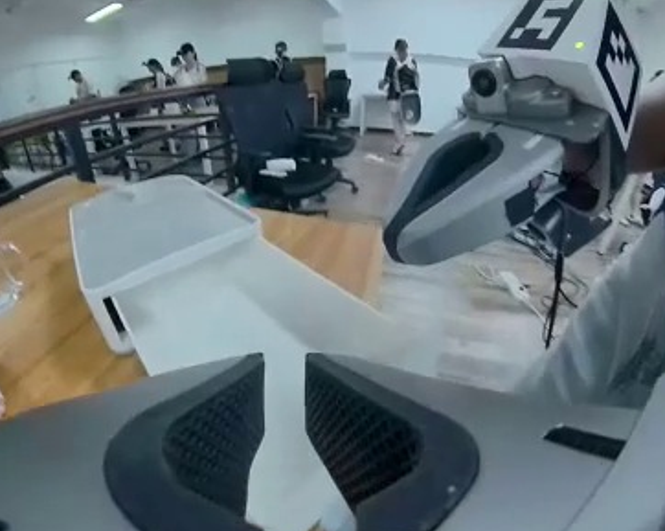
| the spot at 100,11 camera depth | 273 centimeters |
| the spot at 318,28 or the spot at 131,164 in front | The spot at 131,164 |
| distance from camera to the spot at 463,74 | 381 centimeters |
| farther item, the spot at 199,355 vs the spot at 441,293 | The spot at 441,293 |
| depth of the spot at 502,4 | 300 centimeters |
